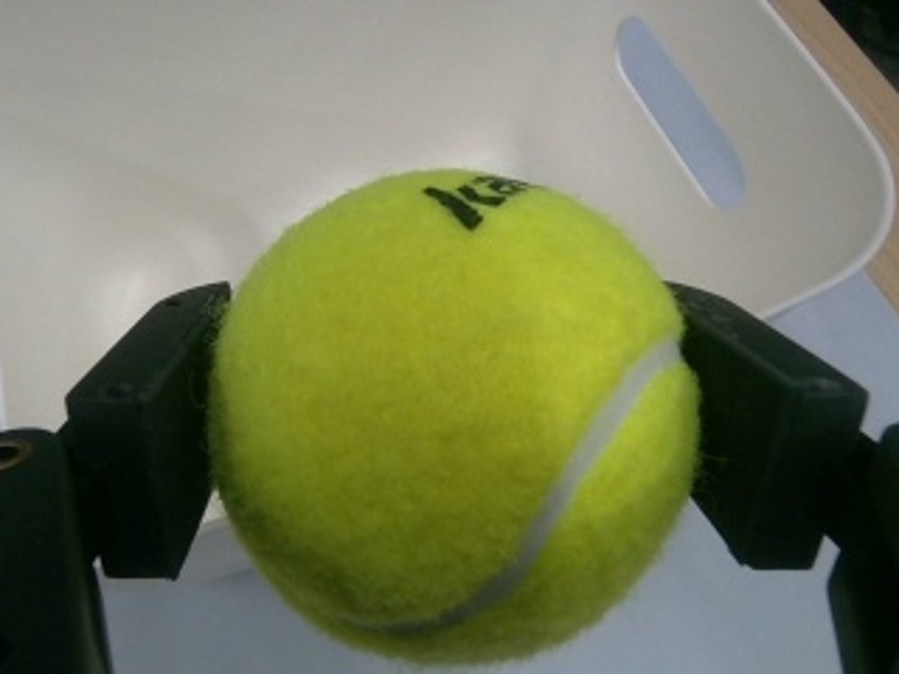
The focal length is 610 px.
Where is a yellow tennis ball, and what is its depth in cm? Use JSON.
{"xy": [456, 400], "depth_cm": 6.7}
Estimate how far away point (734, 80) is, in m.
0.184
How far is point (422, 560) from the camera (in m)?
0.067
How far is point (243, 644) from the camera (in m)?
0.248
